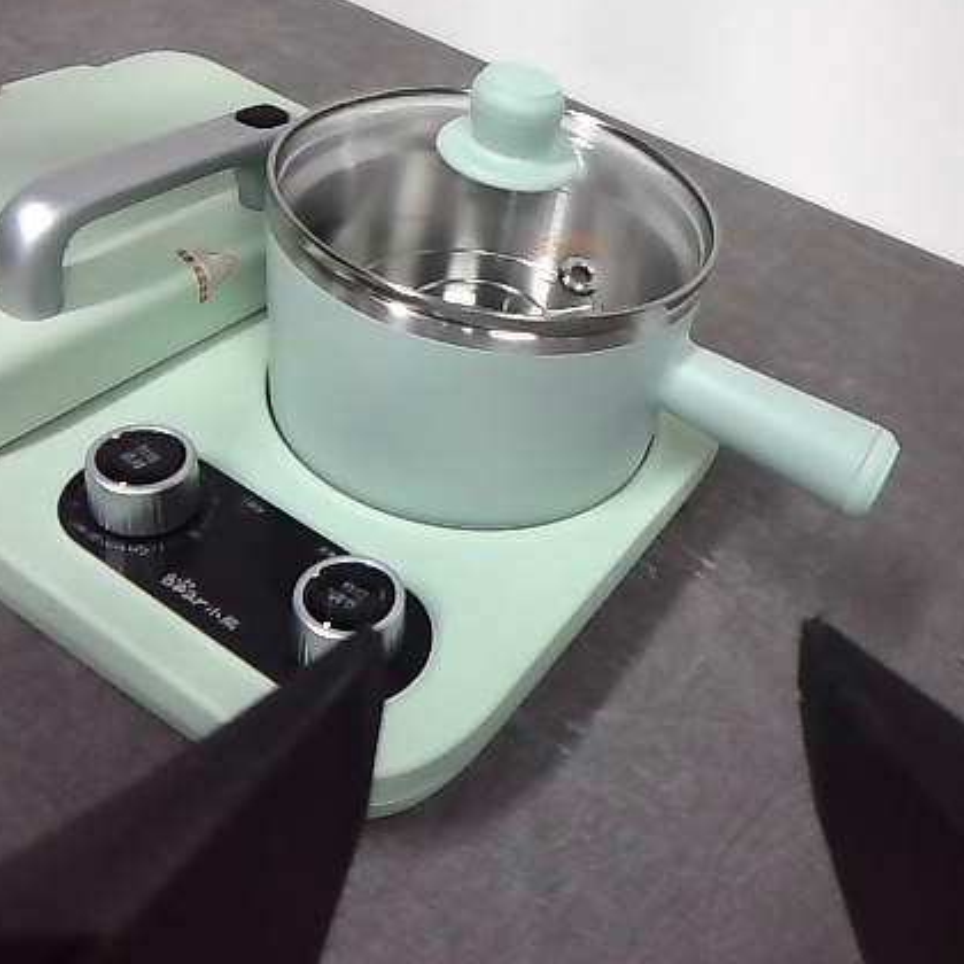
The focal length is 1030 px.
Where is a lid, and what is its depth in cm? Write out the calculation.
Position in the image: (503, 196)
Edge pixels: (281, 206), (708, 206)
Size in pixels = 708 − 281 = 427 px
Physical size ≈ 15.5 cm
Distance from the camera = focal length × physical size / size in pixels = 1030 × 15.5 / 427 = 37.4 cm
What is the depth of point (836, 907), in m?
0.35
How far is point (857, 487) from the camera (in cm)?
34.0
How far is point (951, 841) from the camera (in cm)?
8.1
